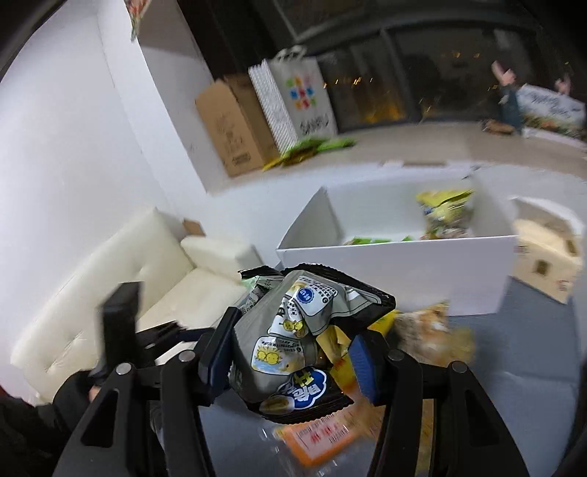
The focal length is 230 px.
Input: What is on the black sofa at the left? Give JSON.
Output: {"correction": "the sofa at the left is white or cream, not black", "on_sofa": "what looks like a pale cushion near the corner"}
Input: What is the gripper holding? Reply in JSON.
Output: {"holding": "a shiny, crinkled packet with cartoon-like prints"}
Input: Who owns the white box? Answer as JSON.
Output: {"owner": null, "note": "can't tell from the photo"}
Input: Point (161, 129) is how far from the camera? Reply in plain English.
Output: The range from the camera to point (161, 129) is 77.7 centimeters.
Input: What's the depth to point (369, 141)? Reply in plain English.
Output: Measured from the camera, point (369, 141) is 58.5 centimeters away.
